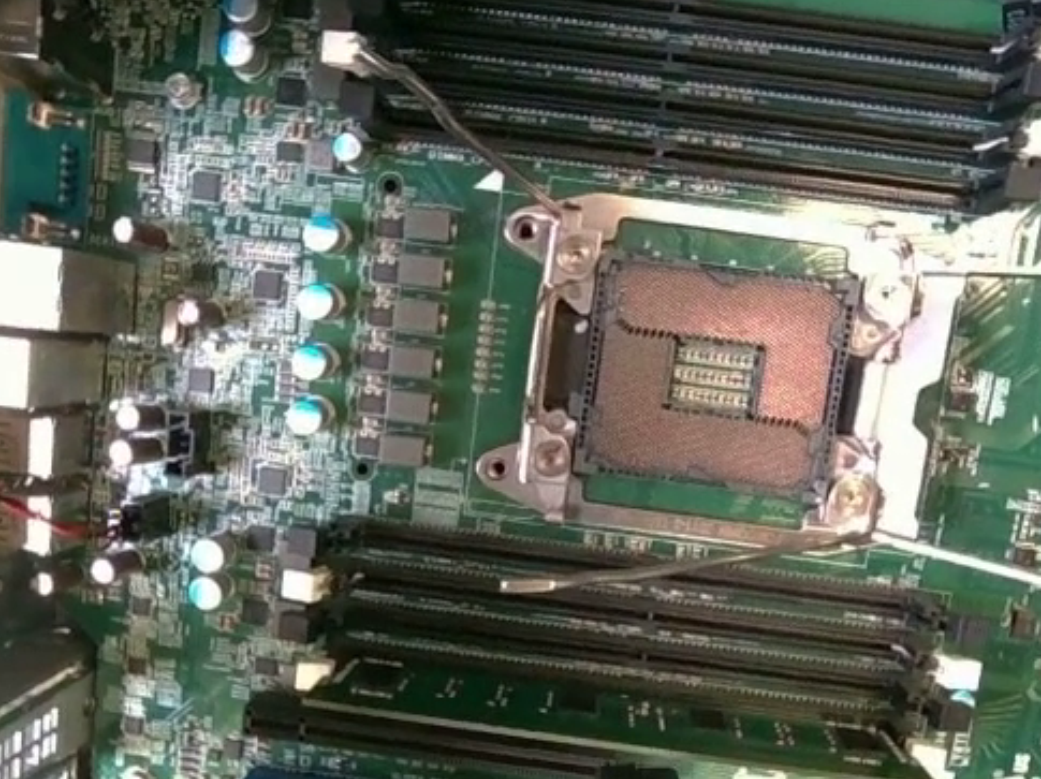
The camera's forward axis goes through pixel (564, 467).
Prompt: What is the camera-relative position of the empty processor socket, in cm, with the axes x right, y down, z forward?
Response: (3.3, -2.3, 19.7)

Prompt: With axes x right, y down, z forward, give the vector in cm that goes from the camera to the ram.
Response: (1.0, 5.7, 18.9)

